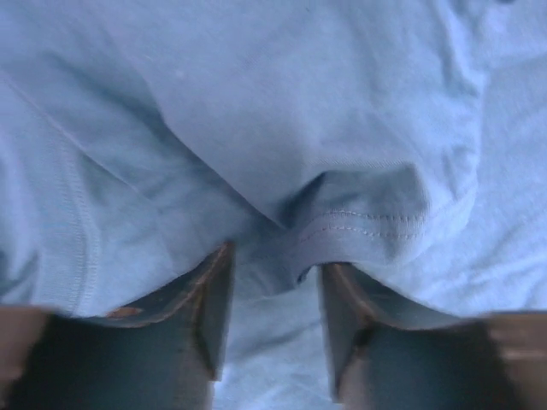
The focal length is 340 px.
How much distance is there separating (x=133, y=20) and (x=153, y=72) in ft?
0.060

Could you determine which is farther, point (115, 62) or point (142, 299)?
point (115, 62)

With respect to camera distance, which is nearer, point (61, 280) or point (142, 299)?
point (142, 299)

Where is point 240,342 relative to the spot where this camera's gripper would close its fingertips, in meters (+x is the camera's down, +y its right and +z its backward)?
(0.052, -0.018, -0.024)

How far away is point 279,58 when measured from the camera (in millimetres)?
117

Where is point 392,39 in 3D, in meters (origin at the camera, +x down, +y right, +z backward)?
(-0.060, 0.041, -0.120)

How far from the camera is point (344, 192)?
0.129 m

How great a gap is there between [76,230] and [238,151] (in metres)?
0.092

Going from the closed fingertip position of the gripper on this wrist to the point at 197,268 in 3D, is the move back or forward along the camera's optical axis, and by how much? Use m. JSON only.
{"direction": "back", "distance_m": 0.040}

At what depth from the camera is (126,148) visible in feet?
0.435

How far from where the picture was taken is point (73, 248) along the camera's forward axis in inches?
6.24

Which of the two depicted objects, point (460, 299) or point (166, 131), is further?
point (460, 299)

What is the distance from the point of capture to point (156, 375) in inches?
2.38

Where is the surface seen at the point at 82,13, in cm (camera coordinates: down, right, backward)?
(-7.0, -7.1, -12.0)

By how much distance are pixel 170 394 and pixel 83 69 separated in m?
0.118

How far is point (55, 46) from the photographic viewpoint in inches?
4.87

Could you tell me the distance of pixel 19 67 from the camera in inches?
5.02

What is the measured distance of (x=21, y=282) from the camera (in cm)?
16.2

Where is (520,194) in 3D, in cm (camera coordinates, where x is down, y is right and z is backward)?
(-0.6, 11.6, -15.8)

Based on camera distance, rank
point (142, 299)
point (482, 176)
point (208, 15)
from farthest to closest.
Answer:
point (482, 176)
point (208, 15)
point (142, 299)

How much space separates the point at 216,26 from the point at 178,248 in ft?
0.318

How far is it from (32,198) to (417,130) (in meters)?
0.170

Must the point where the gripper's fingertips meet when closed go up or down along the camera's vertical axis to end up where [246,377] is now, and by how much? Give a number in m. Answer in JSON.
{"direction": "down", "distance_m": 0.073}

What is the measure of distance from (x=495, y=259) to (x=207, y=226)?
0.142 metres

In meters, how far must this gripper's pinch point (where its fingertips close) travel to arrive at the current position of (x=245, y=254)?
0.015

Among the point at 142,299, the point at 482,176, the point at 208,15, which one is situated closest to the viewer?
the point at 142,299

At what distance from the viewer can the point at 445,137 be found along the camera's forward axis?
0.134 meters
